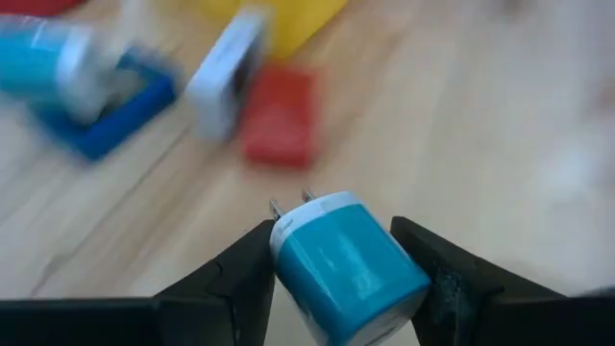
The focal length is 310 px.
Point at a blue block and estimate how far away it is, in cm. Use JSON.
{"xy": [97, 138], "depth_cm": 13.6}
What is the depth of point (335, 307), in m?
0.069
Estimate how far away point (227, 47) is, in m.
0.149
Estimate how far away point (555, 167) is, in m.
0.183
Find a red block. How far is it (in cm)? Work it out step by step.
Position in the image: (279, 119)
Opposite edges: (245, 110), (314, 120)
Apparent span = √((314 − 245)² + (120 − 110)²) = 70 px
Real span ≈ 3.5 cm
Depth = focal length × real span ÷ apparent span = 310 × 3.5 ÷ 70 = 15.5 cm
